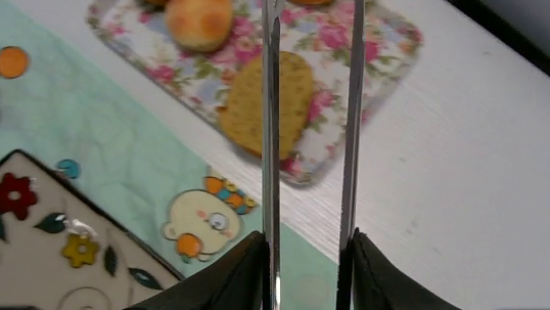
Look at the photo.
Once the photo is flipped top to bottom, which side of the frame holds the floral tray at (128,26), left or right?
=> left
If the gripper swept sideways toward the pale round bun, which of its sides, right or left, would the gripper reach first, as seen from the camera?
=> right
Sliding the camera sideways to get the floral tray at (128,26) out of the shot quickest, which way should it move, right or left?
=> right
